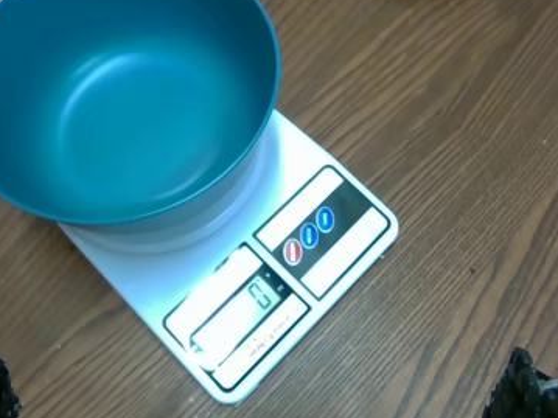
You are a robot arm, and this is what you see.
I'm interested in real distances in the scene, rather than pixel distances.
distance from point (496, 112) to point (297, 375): 22.7 cm.
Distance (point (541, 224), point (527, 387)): 27.1 cm.
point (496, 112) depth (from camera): 35.9 cm.
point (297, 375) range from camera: 29.2 cm.
